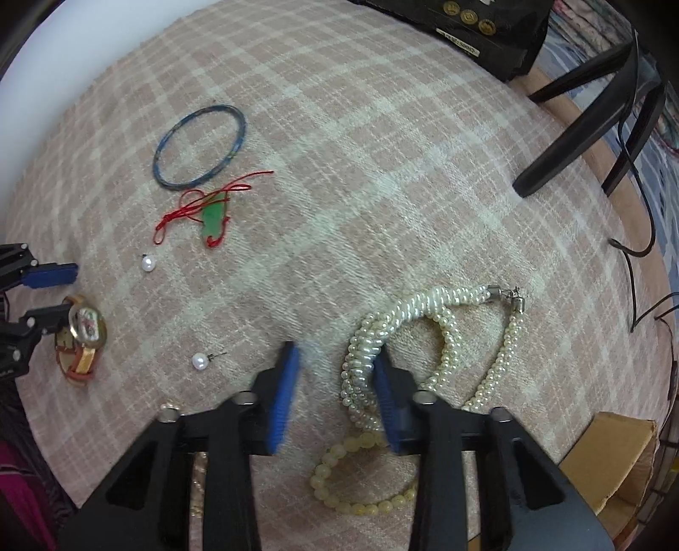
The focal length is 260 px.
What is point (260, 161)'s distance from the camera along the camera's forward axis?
0.131m

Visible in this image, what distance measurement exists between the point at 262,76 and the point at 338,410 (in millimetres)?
220

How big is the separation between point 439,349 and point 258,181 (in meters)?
0.126

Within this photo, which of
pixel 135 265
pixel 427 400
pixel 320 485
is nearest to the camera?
pixel 427 400

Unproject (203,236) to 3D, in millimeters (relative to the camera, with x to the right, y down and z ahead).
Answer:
(-69, -24, 124)

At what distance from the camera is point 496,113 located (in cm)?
13.7

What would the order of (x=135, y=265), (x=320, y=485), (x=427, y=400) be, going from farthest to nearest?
(x=135, y=265)
(x=320, y=485)
(x=427, y=400)

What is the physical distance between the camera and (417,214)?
0.124 metres

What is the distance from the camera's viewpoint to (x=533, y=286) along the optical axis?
116 mm

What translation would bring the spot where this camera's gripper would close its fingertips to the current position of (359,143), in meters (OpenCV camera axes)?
(0.013, -0.114, 0.002)

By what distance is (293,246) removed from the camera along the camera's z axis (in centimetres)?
12.2

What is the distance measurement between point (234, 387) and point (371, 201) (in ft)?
0.372

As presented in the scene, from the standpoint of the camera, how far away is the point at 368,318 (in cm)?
11.6

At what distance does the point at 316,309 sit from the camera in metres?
0.117

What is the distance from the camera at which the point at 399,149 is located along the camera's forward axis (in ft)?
0.428

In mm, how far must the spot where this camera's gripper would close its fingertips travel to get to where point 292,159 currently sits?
106

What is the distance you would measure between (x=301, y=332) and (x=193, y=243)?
0.246 feet

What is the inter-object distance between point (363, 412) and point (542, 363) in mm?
106

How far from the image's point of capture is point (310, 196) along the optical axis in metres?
0.126

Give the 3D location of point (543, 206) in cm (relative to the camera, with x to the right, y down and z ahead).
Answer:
(13.7, -4.9, 12.5)

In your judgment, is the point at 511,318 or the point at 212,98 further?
the point at 212,98

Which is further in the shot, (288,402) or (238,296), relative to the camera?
(238,296)

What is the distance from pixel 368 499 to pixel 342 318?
10.0 centimetres

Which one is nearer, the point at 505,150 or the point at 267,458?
the point at 267,458

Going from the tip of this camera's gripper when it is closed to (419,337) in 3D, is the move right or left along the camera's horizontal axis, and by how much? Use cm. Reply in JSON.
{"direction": "right", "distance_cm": 3.8}

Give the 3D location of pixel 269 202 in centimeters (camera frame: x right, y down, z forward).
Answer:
(-3.3, -4.0, 12.7)

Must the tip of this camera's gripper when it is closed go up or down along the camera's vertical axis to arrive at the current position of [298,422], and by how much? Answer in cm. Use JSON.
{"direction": "down", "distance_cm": 2.9}
